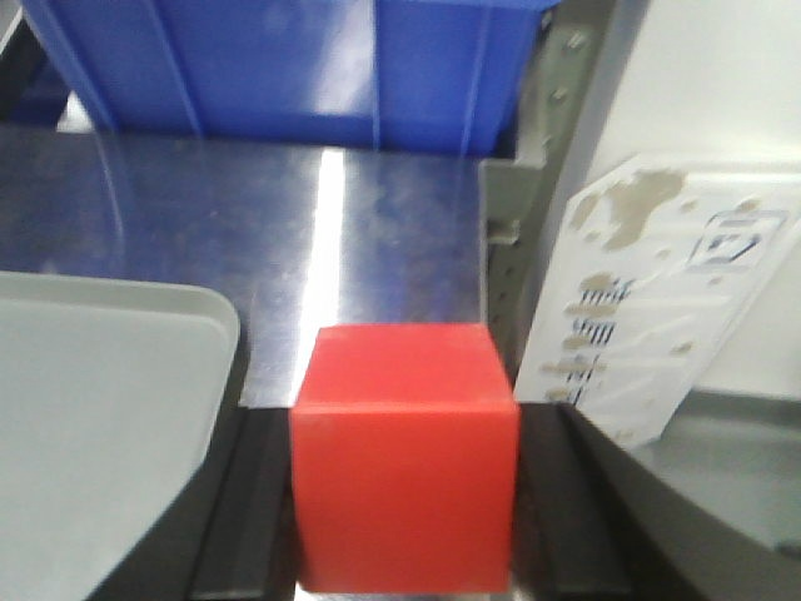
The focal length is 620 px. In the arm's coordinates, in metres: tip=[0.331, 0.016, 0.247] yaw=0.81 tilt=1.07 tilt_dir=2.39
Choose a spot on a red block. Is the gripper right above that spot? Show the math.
Red block: at (404, 451)
Where the gripper would land: (400, 435)
Offset right in the picture ~ 0.000 m
Offset up in the picture ~ -0.015 m
Picture right, in the arm's axes = (cos(yaw), sin(yaw)) = (cos(0.81), sin(0.81)) = (0.689, 0.724)
Picture up, in the arm's axes = (-sin(yaw), cos(yaw)) = (-0.724, 0.689)
Move = offset right * picture right + offset up * picture up = 0.000 * (0.689, 0.724) + (-0.015) * (-0.724, 0.689) = (0.011, -0.010) m
New position = tip + move = (0.331, 0.016) + (0.011, -0.010) = (0.342, 0.006) m
Distance to move = sqrt(0.011**2 + (-0.010)**2) = 0.015 m
Lined up (within 0.02 m)? 0.015 < 0.02, so yes
